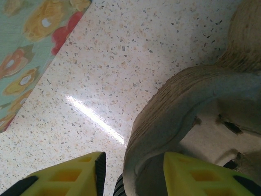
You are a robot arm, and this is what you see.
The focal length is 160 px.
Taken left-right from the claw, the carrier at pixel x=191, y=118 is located 2.8 cm right.
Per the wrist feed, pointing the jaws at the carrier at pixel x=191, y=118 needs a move up.
